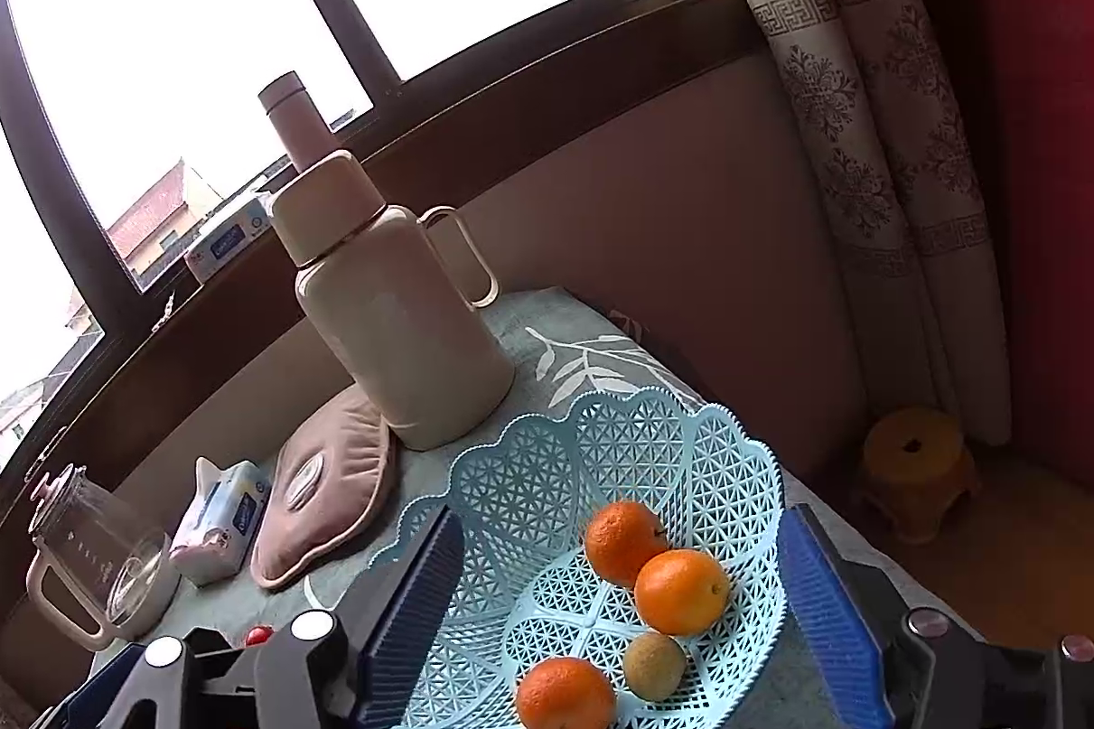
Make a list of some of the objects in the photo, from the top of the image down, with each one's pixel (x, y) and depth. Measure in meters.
beige thermos jug: [371, 280]; 0.382 m
yellow plastic stool: [918, 462]; 0.881 m
orange fruit: [623, 536]; 0.244 m
orange fruit: [677, 592]; 0.210 m

